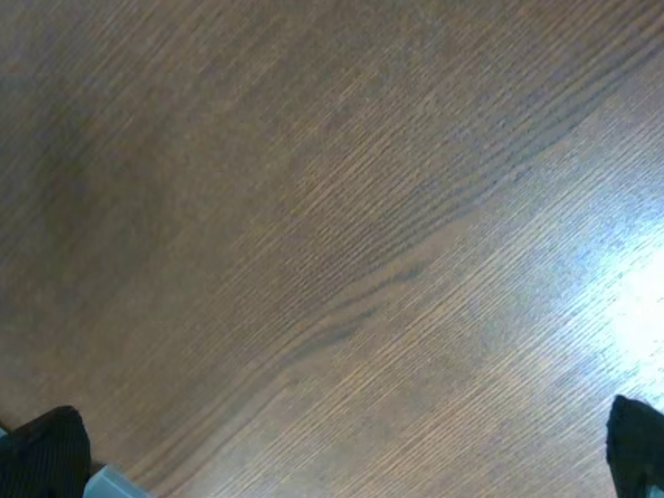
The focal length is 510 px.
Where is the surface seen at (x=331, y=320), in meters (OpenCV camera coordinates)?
(0.000, 0.040, 0.284)

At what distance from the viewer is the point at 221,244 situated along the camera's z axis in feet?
0.925

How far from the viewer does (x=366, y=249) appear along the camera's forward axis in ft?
0.910

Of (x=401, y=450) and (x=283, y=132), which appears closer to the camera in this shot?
(x=283, y=132)

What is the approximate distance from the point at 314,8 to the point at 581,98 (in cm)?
14.6

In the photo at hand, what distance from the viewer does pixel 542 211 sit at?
0.882 ft

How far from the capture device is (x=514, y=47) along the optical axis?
0.258 metres

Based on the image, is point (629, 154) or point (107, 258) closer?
point (629, 154)

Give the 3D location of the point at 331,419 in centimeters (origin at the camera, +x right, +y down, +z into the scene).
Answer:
(0.0, 9.9, 29.3)

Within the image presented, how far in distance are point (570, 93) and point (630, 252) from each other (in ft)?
0.295

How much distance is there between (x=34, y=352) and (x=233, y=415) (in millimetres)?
125

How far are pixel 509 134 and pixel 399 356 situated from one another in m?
0.134

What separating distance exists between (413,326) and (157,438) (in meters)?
0.168

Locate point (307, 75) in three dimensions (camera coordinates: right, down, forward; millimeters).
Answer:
(-13, -92, 266)

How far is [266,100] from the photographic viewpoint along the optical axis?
269 mm

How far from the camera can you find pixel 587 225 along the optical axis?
26.8cm

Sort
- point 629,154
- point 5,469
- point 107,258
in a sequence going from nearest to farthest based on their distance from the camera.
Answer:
point 5,469 < point 629,154 < point 107,258

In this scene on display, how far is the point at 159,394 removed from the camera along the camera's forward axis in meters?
0.297

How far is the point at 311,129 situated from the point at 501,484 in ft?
0.756

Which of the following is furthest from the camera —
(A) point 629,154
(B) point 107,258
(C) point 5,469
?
(B) point 107,258

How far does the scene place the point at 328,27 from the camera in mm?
262

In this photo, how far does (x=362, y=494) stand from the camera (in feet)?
0.978

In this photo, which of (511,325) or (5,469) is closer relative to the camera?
(5,469)
